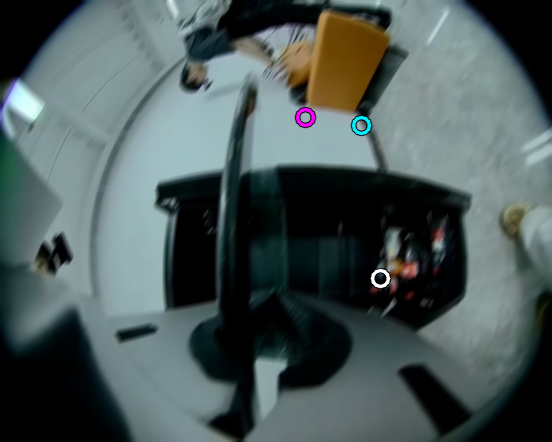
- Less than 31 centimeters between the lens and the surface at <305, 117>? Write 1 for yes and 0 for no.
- 0
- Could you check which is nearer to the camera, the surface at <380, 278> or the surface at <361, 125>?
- the surface at <380, 278>
